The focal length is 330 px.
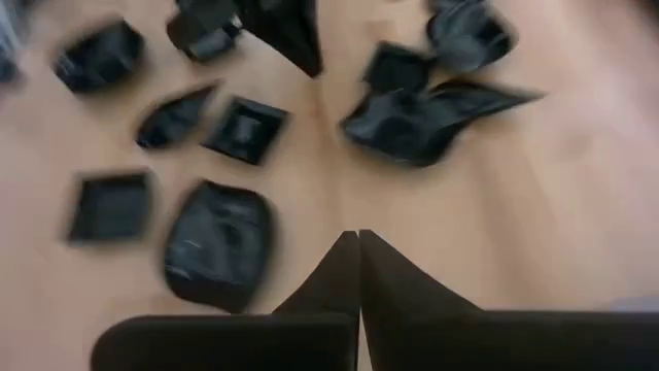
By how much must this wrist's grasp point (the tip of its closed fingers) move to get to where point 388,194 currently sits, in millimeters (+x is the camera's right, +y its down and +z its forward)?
(42, -13, 174)

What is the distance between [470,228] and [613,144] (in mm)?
163

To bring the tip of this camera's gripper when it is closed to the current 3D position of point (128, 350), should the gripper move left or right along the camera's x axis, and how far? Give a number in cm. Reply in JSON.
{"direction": "left", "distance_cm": 3.2}

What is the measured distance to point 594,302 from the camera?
23.8cm

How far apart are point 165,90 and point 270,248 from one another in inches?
8.59

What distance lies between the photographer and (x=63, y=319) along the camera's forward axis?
0.243 meters

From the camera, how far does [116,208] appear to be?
0.915 feet

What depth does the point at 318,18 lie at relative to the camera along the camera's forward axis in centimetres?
39.2

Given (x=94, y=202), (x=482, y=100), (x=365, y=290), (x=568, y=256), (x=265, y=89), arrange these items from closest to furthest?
(x=365, y=290) < (x=568, y=256) < (x=94, y=202) < (x=482, y=100) < (x=265, y=89)

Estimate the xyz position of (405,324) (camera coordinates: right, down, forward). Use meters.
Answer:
(0.014, 0.025, 0.060)

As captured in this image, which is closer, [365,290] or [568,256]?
[365,290]

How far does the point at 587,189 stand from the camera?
0.279 meters

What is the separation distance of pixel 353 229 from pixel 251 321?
23.8 cm

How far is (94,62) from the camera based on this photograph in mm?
344

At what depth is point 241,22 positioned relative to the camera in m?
0.264

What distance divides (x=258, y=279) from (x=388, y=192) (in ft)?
0.417

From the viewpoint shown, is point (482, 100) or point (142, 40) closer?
point (482, 100)

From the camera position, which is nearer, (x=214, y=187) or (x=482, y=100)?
(x=214, y=187)

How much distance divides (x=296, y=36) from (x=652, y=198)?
0.325 meters

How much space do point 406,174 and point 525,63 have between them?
0.191m

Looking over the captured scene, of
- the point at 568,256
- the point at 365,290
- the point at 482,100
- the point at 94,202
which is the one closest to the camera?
the point at 365,290

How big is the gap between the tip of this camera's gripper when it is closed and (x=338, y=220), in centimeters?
16.5

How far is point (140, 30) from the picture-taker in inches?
15.50

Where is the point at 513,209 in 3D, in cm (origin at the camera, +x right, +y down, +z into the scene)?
(15.3, 1.8, 27.3)

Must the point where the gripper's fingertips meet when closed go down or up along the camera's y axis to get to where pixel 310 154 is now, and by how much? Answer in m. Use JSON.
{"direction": "up", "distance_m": 0.049}

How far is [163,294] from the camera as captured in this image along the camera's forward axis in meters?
0.250

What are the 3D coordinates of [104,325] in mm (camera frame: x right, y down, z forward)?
(-161, 100, 241)
